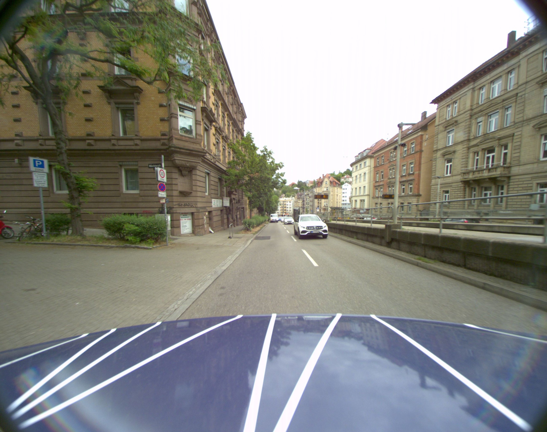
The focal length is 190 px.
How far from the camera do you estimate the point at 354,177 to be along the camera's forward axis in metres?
57.0

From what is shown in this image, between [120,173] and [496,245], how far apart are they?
1713cm

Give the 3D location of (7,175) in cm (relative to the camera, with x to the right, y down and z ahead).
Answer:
(-1678, -268, 1209)

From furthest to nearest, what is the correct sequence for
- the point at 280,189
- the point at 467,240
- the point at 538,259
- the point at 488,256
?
the point at 280,189 → the point at 467,240 → the point at 488,256 → the point at 538,259

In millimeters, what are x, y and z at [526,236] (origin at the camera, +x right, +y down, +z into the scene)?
(13166, 962, 10055)

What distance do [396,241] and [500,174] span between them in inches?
890

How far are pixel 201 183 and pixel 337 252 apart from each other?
10681 mm

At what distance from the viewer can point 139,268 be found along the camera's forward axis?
588 centimetres

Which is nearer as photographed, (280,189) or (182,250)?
(182,250)

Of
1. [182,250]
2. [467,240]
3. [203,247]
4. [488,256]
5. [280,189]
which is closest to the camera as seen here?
[488,256]

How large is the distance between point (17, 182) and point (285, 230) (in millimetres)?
20246

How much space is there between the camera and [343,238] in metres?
12.0

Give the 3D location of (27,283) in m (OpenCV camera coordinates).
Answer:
(-5.74, 1.52, 4.46)

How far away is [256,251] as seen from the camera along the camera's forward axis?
9228 millimetres

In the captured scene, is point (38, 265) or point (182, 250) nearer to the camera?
point (38, 265)

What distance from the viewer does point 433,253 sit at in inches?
212

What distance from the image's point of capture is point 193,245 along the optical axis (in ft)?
33.6

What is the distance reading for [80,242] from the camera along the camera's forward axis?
8.61m

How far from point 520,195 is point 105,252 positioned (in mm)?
32044

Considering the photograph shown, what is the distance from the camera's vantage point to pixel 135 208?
1219 cm

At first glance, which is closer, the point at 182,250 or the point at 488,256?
the point at 488,256

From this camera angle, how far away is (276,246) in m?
10.4

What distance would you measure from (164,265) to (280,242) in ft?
22.7
